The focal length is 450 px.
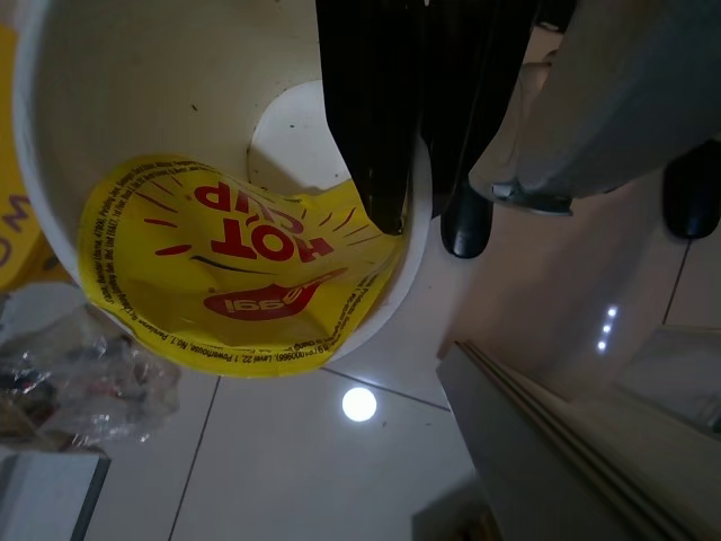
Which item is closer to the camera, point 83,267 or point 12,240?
point 83,267

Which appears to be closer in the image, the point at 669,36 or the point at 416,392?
the point at 669,36

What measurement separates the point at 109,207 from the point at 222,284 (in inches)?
1.26

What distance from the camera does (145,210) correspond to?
11.3 centimetres

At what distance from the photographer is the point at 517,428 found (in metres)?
0.28

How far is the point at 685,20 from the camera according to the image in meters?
0.09

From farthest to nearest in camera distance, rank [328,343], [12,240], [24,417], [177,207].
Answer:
1. [24,417]
2. [12,240]
3. [177,207]
4. [328,343]

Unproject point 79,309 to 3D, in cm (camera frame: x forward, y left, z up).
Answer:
(65.1, 41.4, -4.6)

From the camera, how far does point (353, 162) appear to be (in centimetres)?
8.0

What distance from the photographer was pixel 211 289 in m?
0.11

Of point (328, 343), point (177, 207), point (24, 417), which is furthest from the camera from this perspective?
point (24, 417)

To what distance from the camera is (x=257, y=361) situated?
3.28 inches

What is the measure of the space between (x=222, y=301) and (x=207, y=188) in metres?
0.05

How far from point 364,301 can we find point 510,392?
0.932 ft

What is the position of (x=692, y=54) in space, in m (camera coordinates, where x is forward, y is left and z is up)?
(0.100, -0.075, 0.050)

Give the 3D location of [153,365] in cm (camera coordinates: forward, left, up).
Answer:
(65.4, 30.5, -12.9)

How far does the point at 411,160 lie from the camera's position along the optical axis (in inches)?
3.03

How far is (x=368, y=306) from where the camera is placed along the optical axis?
8.9cm

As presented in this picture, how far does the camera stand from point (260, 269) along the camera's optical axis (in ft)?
0.41

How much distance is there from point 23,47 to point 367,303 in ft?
0.31

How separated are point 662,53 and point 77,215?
142 mm

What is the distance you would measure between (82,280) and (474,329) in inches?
23.84

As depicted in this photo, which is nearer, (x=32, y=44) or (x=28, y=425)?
(x=32, y=44)
